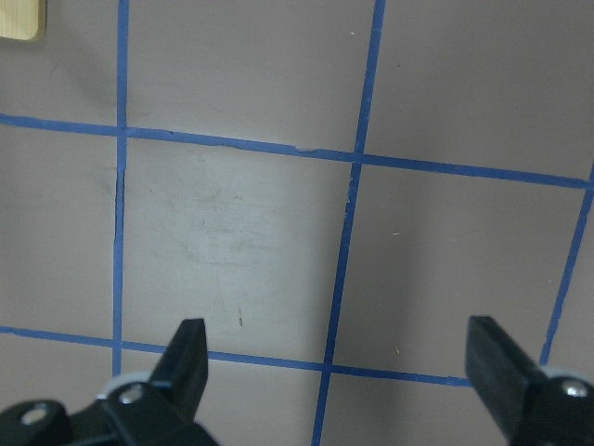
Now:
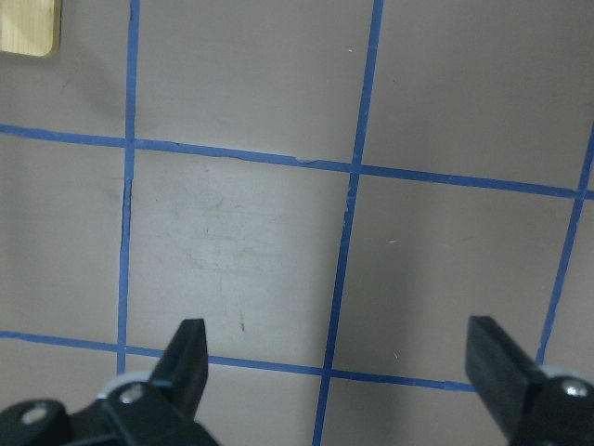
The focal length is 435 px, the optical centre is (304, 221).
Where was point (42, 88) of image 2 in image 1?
[28, 74]
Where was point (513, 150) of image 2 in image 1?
[522, 138]
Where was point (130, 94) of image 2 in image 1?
[121, 80]
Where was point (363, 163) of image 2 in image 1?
[365, 152]
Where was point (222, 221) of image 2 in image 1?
[218, 213]
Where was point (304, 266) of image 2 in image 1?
[304, 259]
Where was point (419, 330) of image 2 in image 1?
[423, 324]
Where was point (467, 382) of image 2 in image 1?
[468, 380]
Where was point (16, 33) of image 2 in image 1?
[0, 16]
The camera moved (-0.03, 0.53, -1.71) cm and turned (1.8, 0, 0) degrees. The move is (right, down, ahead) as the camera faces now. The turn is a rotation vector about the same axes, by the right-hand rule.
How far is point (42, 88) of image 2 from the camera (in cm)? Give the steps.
Same point in image 1: (28, 74)
Lens distortion: small
With the camera's turn undone = (28, 74) rotated by (-1.8, 0, 0) degrees = (31, 89)
Shift in x = 31 − 42 = -11 px
Pixels from centre = 31 − 304 = -273 px
Depth = (focal length × move right − pixels from centre × move ahead) ÷ shift = (435 × (-0.03) − (-273) × (-1.71)) ÷ (-11) = (-13.05 − 466.83) ÷ (-11) = -479.88 ÷ (-11) = 43.6 cm
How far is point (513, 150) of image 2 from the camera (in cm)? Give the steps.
Same point in image 1: (522, 138)
Lens distortion: small
With the camera's turn undone = (522, 138) rotated by (-1.8, 0, 0) degrees = (521, 152)
Shift in x = 521 − 513 = 8 px, too small to triangulate
Depth by eye ≈ 44.7 cm
